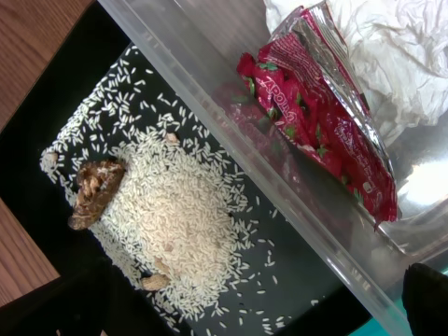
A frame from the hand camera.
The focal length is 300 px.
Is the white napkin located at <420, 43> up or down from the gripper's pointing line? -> up
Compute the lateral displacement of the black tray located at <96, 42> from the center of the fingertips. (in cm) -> left: 12.1
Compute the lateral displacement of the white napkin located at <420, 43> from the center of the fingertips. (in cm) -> right: 8.5
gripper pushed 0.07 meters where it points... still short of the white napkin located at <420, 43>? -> yes
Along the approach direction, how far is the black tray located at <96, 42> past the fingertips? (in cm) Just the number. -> 17.0
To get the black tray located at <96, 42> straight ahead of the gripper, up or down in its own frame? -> up
